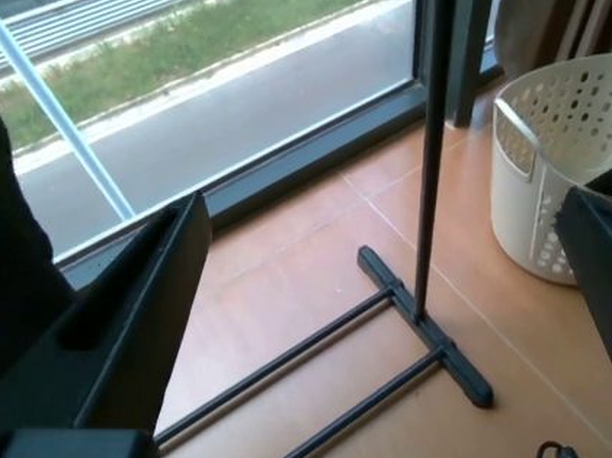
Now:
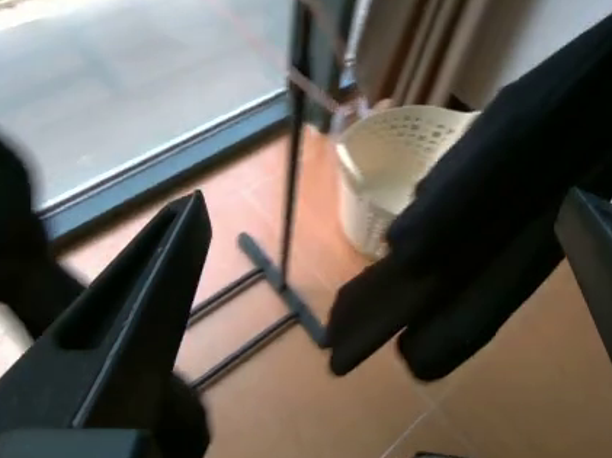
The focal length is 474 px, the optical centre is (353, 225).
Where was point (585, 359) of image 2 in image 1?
out of view
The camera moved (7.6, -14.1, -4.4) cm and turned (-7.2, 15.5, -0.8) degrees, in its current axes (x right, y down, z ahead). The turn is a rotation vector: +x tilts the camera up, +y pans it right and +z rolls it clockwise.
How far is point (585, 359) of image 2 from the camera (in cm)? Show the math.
Same point in image 1: out of view, so can't triangulate
Depth by eye: about 131.6 cm
